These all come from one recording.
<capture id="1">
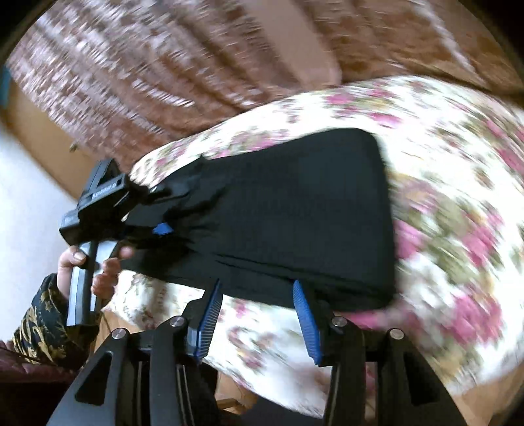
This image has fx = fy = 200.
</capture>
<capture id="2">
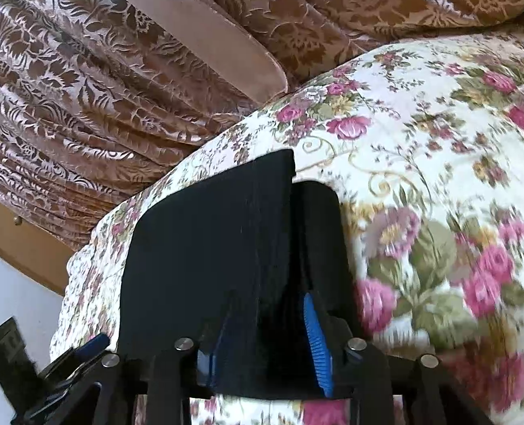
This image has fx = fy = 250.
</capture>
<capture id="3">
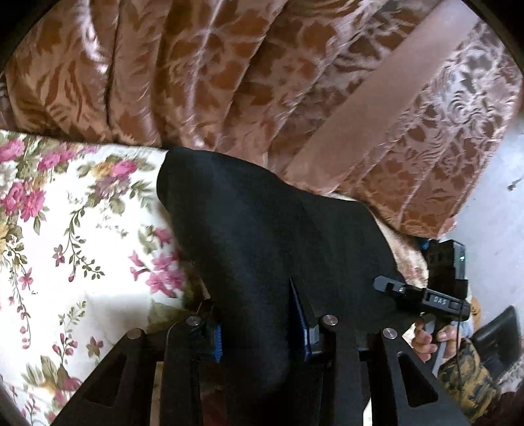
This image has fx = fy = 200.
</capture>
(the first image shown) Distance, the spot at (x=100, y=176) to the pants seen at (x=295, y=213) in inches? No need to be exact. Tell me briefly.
Straight line: 10 inches.
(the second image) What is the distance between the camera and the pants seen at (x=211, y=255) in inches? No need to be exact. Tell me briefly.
Maybe 8 inches.
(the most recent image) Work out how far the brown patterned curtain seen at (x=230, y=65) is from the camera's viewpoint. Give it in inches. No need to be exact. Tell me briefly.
Somewhere near 7 inches.
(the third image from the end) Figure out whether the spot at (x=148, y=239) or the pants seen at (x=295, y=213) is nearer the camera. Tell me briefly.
The pants seen at (x=295, y=213), by the look of it.
